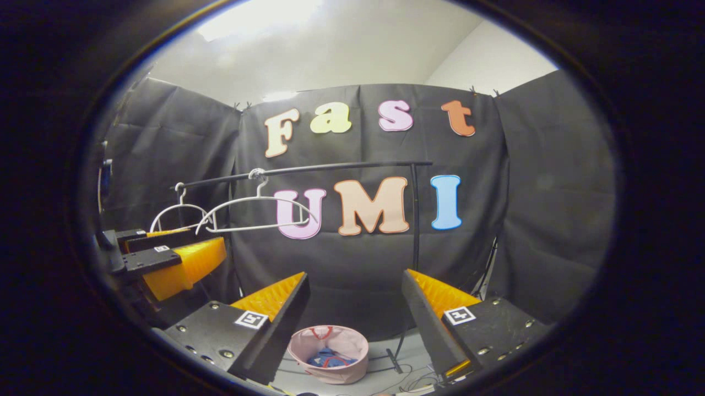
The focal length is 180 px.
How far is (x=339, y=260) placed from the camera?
869mm

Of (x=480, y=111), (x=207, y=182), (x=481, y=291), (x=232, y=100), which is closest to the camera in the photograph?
(x=207, y=182)

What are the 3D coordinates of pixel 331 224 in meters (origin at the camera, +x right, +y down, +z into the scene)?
(-0.117, 0.128, 0.894)

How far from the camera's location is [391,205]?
2.744ft

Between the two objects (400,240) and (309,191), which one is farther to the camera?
(309,191)

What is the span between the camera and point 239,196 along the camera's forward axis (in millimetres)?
1016

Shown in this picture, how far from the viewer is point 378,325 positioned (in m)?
0.83

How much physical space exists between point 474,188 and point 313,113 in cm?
105.0

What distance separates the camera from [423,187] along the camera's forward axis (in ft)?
2.62

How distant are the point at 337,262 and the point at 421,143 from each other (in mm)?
818

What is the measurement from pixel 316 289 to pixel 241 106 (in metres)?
1.68

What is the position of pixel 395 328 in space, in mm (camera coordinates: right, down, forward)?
(264, 904, 811)

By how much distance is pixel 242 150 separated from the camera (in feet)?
3.42

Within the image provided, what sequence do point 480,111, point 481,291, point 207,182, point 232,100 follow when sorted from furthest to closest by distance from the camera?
point 232,100
point 481,291
point 480,111
point 207,182

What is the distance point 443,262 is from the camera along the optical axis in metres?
0.77

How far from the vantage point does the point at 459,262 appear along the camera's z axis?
768 millimetres

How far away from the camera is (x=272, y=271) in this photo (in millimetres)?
931

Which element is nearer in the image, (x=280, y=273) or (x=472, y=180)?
(x=472, y=180)

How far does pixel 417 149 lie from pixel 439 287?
83.8 centimetres

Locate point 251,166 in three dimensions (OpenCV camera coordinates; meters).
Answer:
(-0.703, -0.278, 1.037)

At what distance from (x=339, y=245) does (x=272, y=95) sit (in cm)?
134.5

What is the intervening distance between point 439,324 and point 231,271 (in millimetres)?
1335

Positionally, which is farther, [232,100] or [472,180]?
[232,100]
